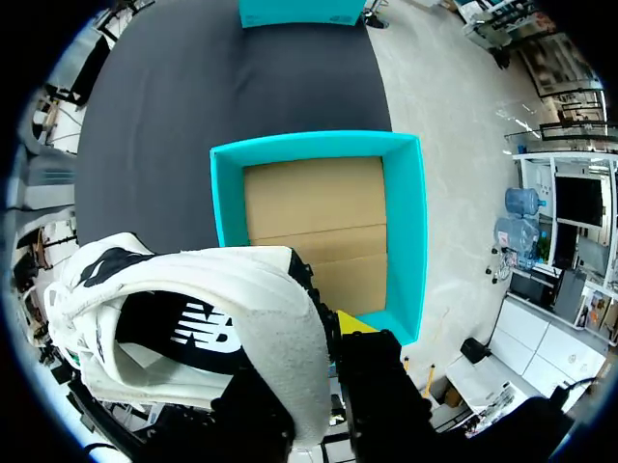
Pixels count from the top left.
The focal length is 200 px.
How far is the spot at pixel (474,313) from where the picture was taken? In cm, please. Roughly is fine. Return JSON. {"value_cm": 158}
How distant is the spot at pixel (365,278) from the spot at pixel (221,217)? In cm, please. Roughly is fine. Return JSON. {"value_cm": 31}
How much distance lies between the spot at pixel (378,145) and the spot at pixel (324,268), point to point? In cm, please. Roughly is fine. Return JSON. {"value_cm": 26}
At what distance from the camera does the spot at pixel (221,217) appear? In cm, please. Roughly is fine. Return JSON. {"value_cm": 24}
Please tell me the depth of the spot at pixel (437,364) as seen from the camera. In cm, please. Roughly is fine. Return JSON. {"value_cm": 164}
The spot at pixel (268,116) vs the spot at pixel (365,278): is the first one nearer the camera? Return JSON. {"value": true}
Estimate the true distance between the spot at pixel (268,116) and the spot at pixel (474,313). In cm, please. Roughly is fine. Return JSON. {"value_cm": 234}
Of the spot at pixel (324,268) and the spot at pixel (378,145), which one is farther from the camera? Return JSON. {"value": "spot at pixel (324,268)"}
